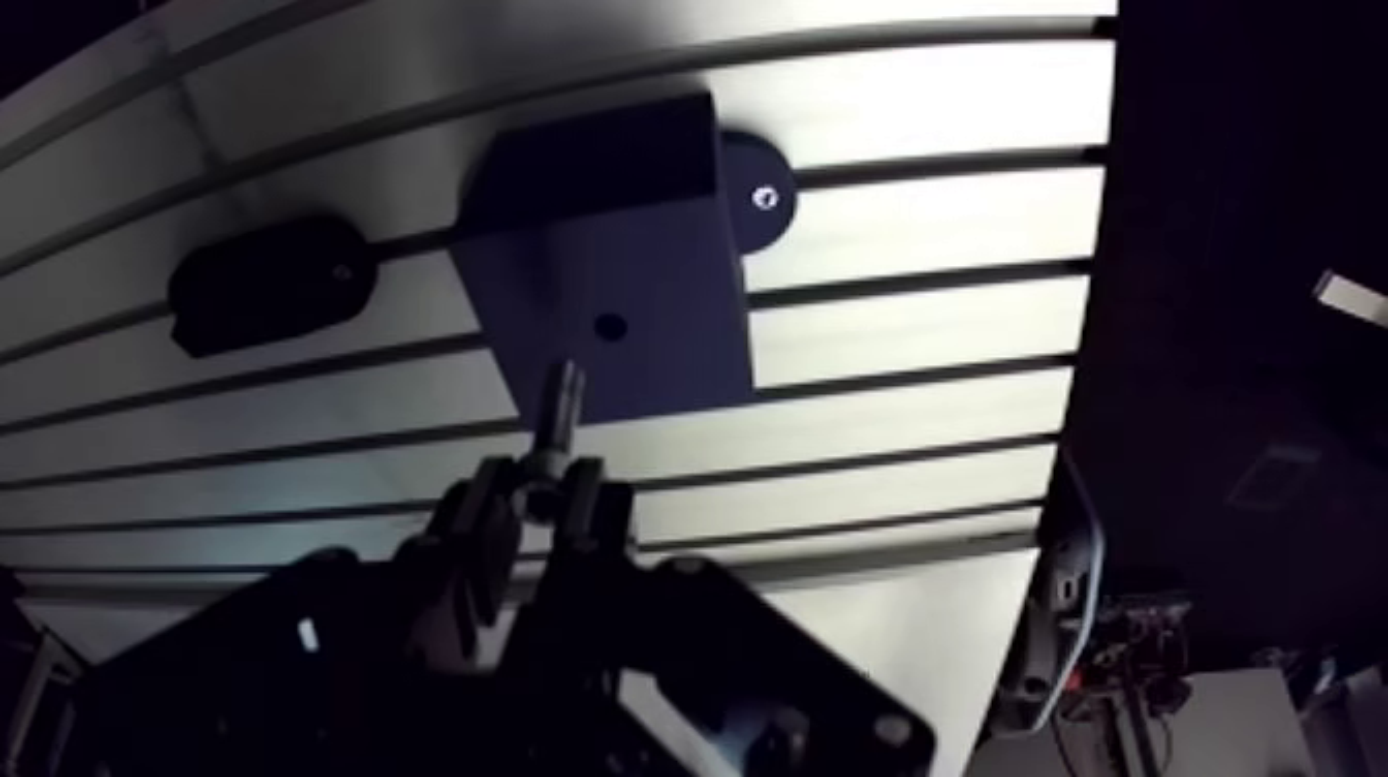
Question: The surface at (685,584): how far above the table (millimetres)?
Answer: 176

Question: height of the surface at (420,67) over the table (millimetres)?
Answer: 0

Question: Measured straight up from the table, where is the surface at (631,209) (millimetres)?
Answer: 70

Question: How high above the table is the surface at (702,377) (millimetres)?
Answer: 71

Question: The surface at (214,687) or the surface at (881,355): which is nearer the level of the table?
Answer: surface at (881,355)

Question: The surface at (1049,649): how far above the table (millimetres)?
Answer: 21

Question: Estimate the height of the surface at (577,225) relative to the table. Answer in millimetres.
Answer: 70

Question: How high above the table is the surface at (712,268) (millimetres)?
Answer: 71

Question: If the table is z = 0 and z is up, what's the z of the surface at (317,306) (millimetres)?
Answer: 17

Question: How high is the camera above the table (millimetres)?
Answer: 246

